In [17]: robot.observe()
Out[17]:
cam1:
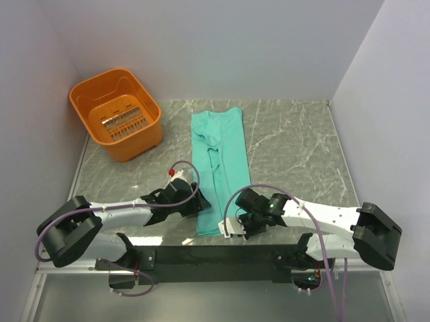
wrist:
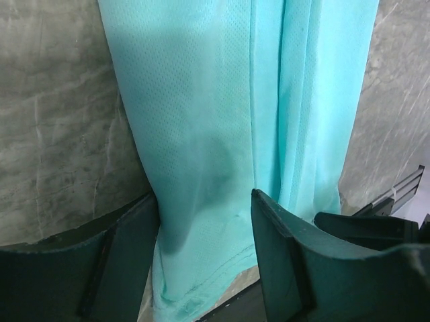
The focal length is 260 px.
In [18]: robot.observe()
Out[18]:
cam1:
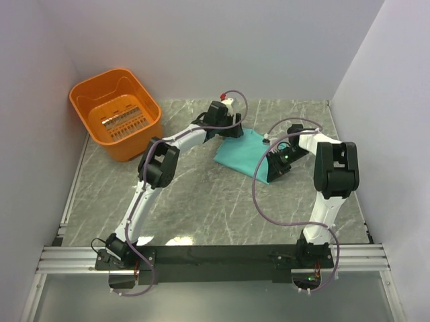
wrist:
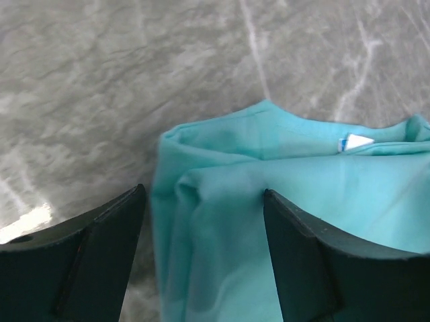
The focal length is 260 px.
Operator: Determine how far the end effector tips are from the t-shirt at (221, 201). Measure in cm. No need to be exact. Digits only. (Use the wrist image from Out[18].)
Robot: 1
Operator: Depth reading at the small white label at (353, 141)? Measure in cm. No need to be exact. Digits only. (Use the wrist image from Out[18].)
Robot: 21
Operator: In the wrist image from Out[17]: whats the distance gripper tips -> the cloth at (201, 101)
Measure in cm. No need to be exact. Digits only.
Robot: 5
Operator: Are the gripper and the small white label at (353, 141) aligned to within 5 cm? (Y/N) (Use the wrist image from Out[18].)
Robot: N
